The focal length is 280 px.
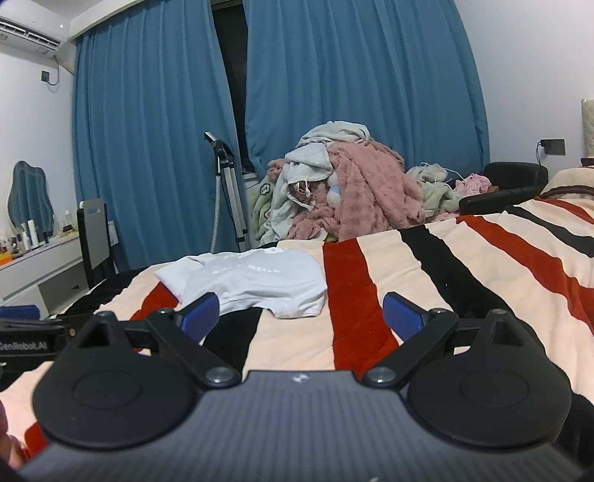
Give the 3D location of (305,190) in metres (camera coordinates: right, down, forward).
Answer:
(0.011, -0.177, 1.239)

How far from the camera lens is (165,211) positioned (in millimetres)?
1653

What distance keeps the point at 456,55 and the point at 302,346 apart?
2175mm

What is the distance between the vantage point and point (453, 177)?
154.1 centimetres

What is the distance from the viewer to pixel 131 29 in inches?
53.26

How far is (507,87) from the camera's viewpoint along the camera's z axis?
4.118 ft

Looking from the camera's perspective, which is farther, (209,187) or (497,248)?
(209,187)

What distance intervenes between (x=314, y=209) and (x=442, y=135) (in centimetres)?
113.2

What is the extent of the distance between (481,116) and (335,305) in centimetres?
196.2

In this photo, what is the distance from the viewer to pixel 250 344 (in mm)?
353

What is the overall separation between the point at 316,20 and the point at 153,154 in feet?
4.637

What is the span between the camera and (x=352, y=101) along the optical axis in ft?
5.246

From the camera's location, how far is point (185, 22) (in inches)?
55.16

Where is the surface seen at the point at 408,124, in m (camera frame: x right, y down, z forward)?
(0.686, -0.688, 1.614)

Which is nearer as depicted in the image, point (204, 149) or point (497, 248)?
point (497, 248)

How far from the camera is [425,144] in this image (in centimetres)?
166.2

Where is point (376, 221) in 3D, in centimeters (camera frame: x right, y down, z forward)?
(30.3, -3.6, 111.3)

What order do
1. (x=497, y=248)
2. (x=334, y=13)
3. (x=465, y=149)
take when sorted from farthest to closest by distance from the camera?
1. (x=465, y=149)
2. (x=334, y=13)
3. (x=497, y=248)

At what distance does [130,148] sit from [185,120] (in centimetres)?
44.7

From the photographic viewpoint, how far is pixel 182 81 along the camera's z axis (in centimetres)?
150.2

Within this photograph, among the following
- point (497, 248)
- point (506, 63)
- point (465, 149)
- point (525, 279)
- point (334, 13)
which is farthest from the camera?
point (465, 149)

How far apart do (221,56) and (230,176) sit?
875 millimetres

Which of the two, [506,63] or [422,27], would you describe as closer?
[506,63]
